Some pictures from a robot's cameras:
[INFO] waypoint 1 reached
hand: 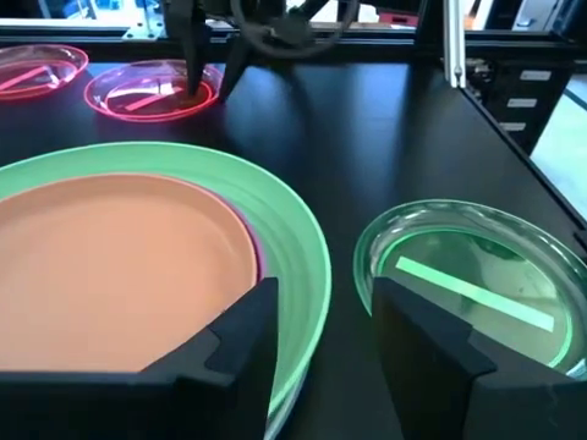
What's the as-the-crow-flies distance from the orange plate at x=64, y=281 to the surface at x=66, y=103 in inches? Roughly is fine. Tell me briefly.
Straight line: 12 in.
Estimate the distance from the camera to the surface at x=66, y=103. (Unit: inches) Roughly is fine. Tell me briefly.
The surface at x=66, y=103 sits about 18 in away.
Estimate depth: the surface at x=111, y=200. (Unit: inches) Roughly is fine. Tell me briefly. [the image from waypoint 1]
Depth: 11 in.
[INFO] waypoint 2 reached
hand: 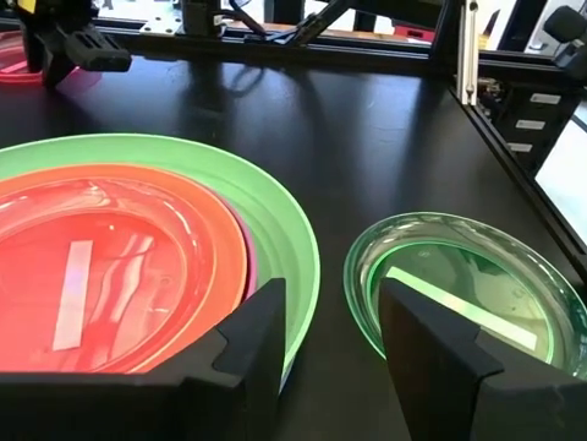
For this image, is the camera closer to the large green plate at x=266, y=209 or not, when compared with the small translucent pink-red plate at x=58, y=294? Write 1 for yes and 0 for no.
0
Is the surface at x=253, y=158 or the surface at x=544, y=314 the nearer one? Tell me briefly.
the surface at x=544, y=314
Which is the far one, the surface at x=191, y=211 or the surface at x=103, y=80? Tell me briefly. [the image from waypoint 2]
The surface at x=103, y=80 is the farther one.
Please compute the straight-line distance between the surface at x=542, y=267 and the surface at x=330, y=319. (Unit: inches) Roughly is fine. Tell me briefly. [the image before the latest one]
Around 6 in.
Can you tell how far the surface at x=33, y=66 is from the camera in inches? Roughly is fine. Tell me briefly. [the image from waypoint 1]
Its depth is about 20 in.
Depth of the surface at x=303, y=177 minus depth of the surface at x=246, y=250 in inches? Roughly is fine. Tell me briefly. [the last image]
It's 5 in deeper.
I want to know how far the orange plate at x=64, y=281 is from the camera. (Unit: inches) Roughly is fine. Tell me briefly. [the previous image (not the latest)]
9 in, roughly.
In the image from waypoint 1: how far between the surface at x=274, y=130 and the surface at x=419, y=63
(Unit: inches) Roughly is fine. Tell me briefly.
I get 11 in.
